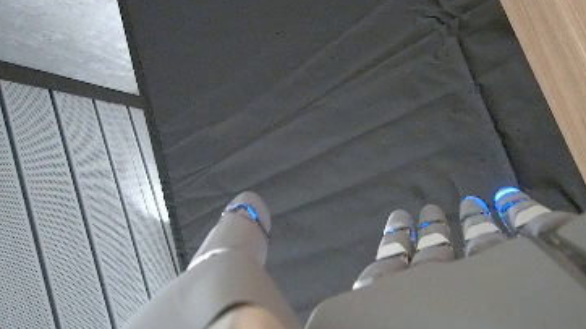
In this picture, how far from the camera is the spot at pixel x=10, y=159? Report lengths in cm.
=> 143.3 cm
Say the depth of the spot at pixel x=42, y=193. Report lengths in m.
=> 1.489 m
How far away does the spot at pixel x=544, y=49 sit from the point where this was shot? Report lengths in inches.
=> 16.7 in
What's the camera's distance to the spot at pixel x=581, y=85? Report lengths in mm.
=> 364 mm
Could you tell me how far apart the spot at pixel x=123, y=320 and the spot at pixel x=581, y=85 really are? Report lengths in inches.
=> 67.6 in
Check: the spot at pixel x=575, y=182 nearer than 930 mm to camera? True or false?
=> true
